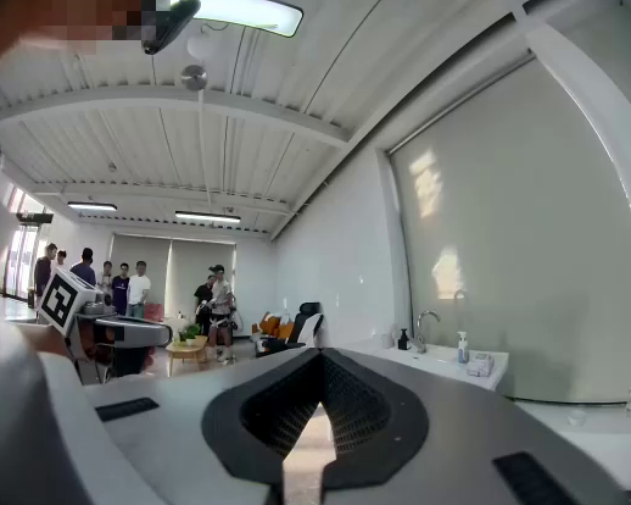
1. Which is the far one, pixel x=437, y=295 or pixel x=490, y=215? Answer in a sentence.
Between pixel x=437, y=295 and pixel x=490, y=215, the greater distance from the camera belongs to pixel x=437, y=295.
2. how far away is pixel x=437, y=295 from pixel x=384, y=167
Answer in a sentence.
In the real scene, pixel x=384, y=167 and pixel x=437, y=295 are separated by 1.23 metres, point to point.
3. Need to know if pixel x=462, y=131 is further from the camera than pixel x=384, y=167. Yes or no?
no
